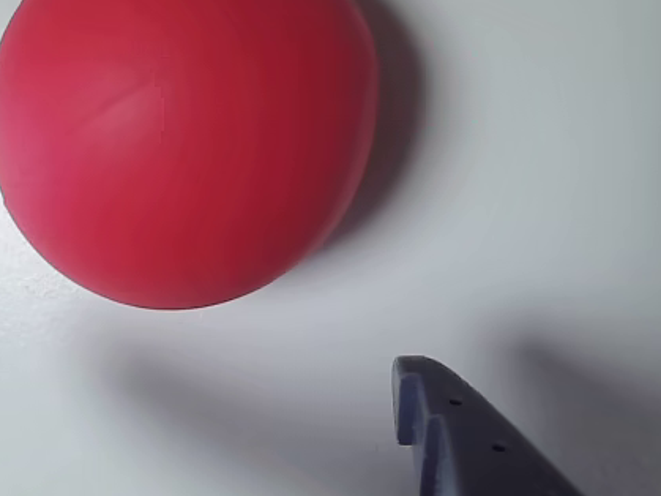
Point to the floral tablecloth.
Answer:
Can't see any floral tablecloth.
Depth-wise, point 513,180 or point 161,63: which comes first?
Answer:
Point 161,63.
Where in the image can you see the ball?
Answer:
180,111
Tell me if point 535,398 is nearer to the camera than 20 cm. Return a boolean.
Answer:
True
